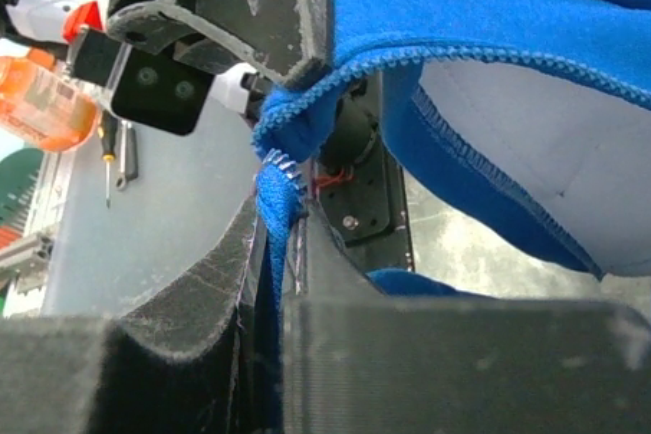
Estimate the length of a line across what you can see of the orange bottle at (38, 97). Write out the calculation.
True size ≈ 9.8 cm
Opposite edges: (17, 136), (52, 73)
Apparent size = √((52 - 17)² + (136 - 73)²) = 72 px
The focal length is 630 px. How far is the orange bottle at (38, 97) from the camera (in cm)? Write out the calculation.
Depth = focal length × true size / apparent size = 630 × 9.8 / 72 = 85.8 cm
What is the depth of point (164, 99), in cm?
27.5
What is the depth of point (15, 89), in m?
0.81
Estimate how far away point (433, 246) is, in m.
0.50
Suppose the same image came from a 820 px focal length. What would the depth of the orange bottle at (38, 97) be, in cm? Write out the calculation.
Depth = focal length × true size / apparent size = 820 × 9.8 / 72 = 111.6 cm
